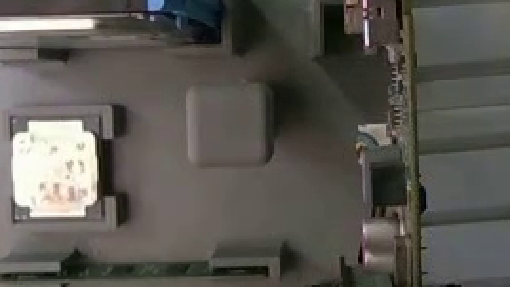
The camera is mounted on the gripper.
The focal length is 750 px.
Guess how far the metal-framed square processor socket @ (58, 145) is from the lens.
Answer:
About 38.3 centimeters
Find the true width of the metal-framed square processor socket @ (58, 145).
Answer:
About 4.9 centimeters
